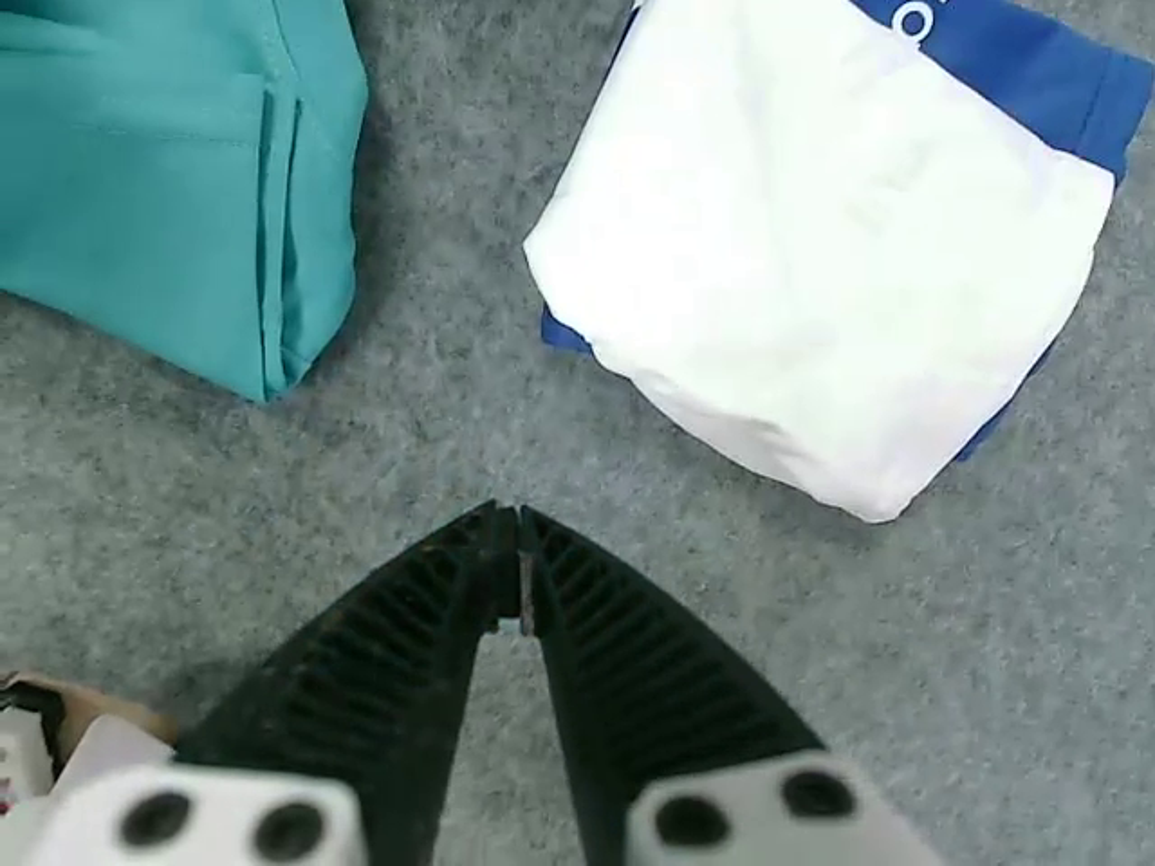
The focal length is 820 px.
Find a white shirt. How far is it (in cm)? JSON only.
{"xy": [832, 271], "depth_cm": 24.5}
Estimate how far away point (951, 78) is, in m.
0.26
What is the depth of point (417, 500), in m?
0.27
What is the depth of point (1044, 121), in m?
0.27
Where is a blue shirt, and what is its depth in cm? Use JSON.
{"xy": [1020, 71], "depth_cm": 27.0}
